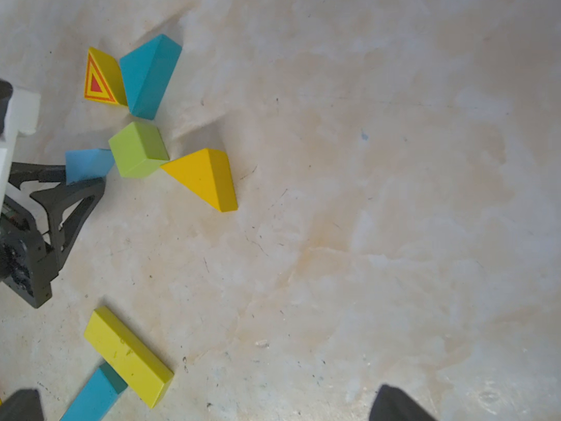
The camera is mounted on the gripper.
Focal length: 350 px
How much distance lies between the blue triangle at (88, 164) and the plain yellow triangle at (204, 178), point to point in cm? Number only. 11.8
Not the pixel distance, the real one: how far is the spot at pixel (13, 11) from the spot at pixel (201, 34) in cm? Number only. 23.6
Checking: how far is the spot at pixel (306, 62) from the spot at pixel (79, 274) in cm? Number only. 26.6
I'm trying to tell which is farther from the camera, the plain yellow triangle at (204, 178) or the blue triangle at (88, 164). blue triangle
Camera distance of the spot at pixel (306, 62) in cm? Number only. 23.0
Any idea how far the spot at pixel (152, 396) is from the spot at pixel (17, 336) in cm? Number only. 20.1
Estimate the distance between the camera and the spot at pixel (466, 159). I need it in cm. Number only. 21.2
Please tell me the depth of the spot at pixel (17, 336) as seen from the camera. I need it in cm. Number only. 34.2
